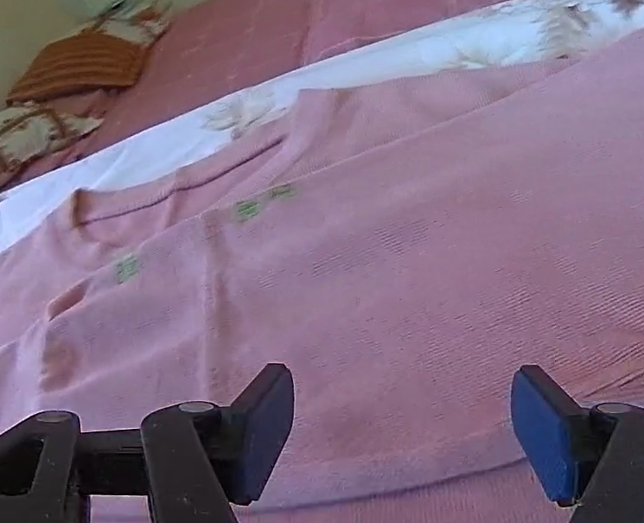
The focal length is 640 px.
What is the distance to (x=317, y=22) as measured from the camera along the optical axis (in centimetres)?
121.4

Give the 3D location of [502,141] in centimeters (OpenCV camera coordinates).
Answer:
(7.5, -5.0, 25.9)

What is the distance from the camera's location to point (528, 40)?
32.1 centimetres

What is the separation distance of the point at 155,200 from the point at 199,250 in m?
0.094

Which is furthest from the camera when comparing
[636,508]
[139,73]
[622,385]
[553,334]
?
[139,73]

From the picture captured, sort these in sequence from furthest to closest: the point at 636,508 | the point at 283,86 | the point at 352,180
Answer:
1. the point at 283,86
2. the point at 352,180
3. the point at 636,508

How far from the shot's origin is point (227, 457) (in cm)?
9.0

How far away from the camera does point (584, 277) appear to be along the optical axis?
0.639 feet

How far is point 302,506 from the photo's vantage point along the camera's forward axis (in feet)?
0.606

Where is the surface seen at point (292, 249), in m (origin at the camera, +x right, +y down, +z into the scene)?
(-0.012, -0.005, 0.262)

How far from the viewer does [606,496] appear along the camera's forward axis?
6.7cm

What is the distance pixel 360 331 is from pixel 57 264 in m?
0.220

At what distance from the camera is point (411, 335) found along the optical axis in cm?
20.8

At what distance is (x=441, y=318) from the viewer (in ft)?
0.684

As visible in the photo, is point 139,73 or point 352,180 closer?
point 352,180

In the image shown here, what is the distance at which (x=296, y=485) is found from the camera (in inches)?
7.49

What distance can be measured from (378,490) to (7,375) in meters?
0.205

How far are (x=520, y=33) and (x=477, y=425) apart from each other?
237 millimetres

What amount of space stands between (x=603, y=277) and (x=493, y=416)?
2.28 inches

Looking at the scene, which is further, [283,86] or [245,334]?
[283,86]

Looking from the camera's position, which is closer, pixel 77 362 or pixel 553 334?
pixel 553 334

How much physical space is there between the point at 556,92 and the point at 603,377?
5.82 inches

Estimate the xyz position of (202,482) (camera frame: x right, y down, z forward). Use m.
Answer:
(-0.015, 0.027, 0.076)
